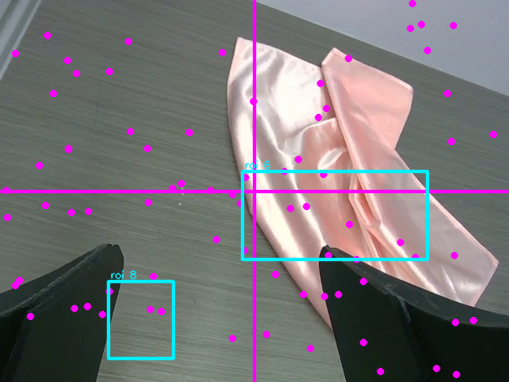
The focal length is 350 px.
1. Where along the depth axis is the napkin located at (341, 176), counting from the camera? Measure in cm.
49.7
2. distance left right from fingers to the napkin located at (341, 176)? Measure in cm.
17.0 right
